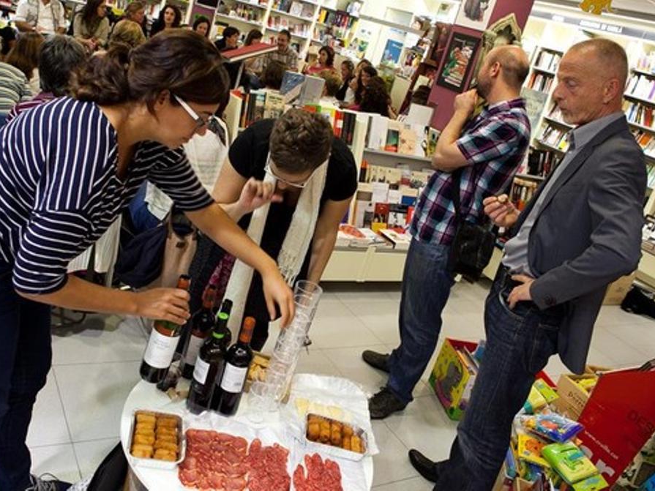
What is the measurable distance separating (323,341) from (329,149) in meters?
2.00

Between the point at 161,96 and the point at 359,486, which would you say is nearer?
the point at 161,96

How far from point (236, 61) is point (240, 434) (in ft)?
8.77

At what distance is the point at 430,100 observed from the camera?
5804 mm

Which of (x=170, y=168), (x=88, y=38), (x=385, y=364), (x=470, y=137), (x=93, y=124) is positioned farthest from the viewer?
(x=88, y=38)

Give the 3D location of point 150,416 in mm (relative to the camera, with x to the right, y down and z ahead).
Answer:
(-484, 468, 1559)

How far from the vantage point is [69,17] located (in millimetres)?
8161

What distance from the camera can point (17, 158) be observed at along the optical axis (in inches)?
47.6

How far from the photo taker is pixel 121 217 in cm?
314

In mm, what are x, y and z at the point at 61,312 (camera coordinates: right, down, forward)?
(-1502, 380, 3187)

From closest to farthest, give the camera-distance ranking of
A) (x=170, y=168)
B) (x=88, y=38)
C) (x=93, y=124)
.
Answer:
(x=93, y=124) → (x=170, y=168) → (x=88, y=38)

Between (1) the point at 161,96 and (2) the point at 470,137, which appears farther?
(2) the point at 470,137

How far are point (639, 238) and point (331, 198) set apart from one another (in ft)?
3.56

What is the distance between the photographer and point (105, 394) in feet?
8.86

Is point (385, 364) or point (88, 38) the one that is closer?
point (385, 364)

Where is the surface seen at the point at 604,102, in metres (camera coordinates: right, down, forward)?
(0.91, -0.47, 1.96)

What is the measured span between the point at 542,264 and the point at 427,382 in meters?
1.81

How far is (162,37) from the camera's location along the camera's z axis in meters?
1.21

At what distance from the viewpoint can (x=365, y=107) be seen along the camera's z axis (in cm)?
579

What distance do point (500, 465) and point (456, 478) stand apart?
0.60 feet

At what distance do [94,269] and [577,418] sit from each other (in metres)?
2.58

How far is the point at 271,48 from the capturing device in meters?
3.80

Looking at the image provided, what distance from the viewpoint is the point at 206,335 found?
5.58 feet
